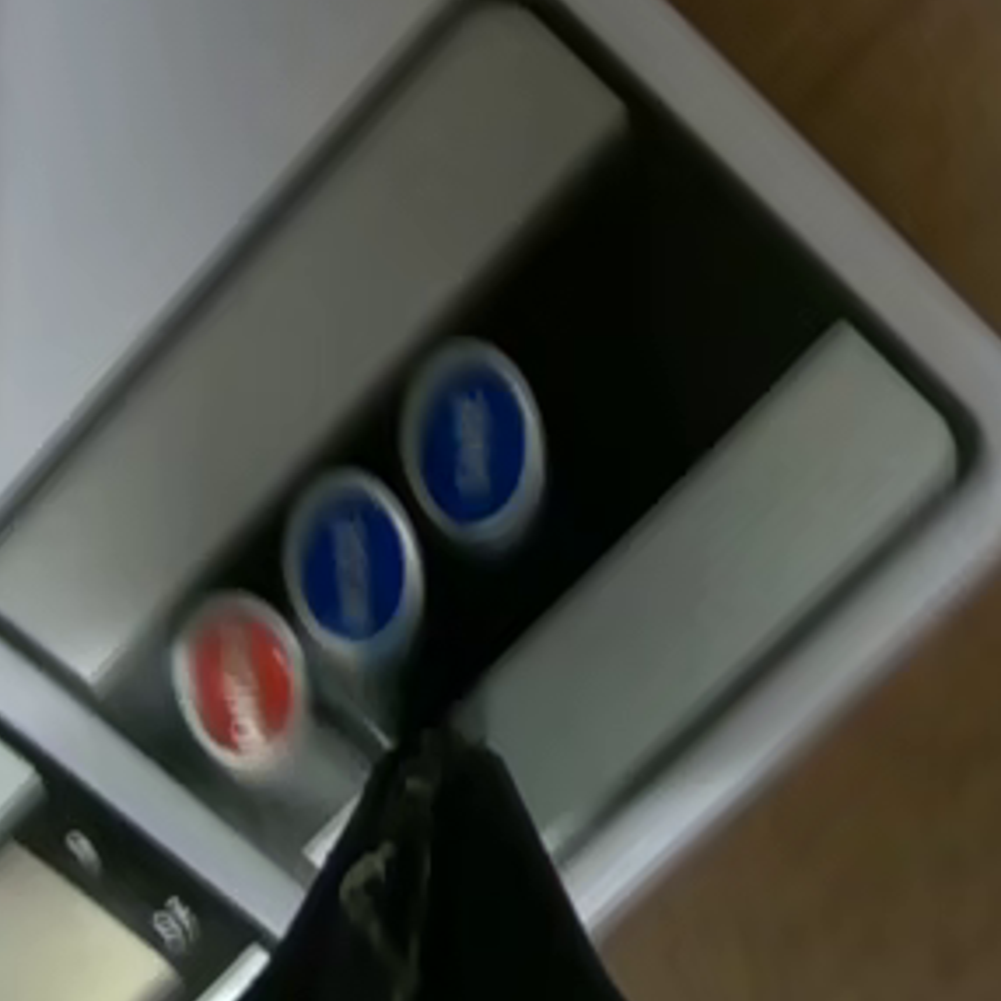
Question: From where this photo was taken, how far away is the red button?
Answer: 0.096 meters

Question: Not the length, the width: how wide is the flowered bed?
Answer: not found

